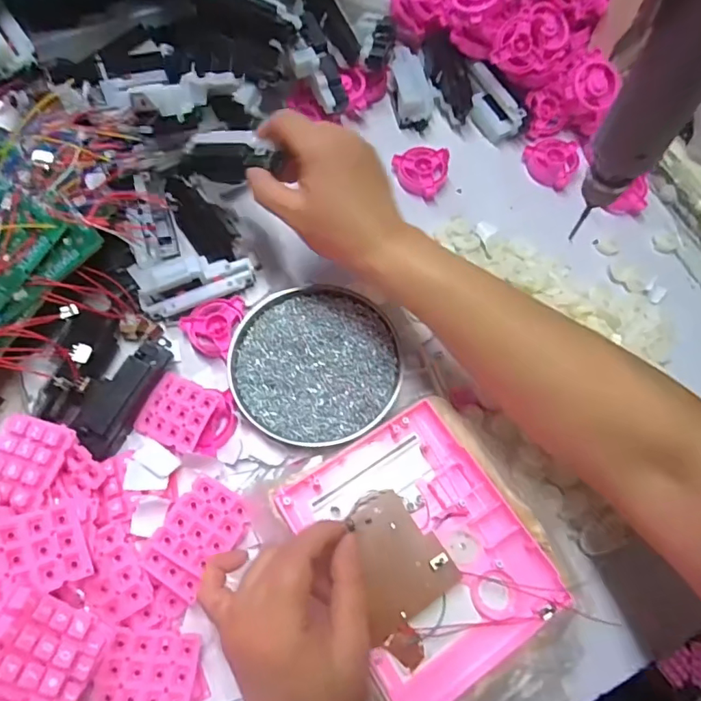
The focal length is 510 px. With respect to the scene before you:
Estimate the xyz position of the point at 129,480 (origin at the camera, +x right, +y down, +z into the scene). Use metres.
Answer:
(-0.159, 0.093, 0.362)

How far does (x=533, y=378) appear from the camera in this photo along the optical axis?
312 mm

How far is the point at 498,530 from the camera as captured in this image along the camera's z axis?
13.68 inches

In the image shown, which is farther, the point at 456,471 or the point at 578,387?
the point at 456,471

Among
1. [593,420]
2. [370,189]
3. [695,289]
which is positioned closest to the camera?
[593,420]

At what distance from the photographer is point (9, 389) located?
0.399 meters

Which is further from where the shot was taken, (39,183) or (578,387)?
(39,183)

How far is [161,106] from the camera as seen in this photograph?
1.367 feet

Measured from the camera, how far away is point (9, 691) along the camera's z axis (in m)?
0.267

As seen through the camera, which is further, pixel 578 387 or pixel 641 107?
pixel 578 387

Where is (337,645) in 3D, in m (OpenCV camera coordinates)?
(-0.007, 0.157, 0.269)

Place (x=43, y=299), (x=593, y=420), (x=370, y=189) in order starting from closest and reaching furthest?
(x=593, y=420) → (x=370, y=189) → (x=43, y=299)

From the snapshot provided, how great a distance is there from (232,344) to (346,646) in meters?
0.232

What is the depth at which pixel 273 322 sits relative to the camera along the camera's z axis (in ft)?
1.367

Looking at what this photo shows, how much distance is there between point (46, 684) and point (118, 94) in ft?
1.425

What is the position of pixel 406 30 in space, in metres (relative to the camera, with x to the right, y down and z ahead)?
(0.061, -0.343, 0.542)

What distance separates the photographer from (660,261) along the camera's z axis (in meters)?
0.476

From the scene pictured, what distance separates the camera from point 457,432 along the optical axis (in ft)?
1.209

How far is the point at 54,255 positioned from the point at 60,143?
9.6cm

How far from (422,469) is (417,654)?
0.116m

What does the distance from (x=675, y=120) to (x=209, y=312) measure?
0.339 m

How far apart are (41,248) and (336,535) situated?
0.299 meters

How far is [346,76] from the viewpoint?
1.659 ft
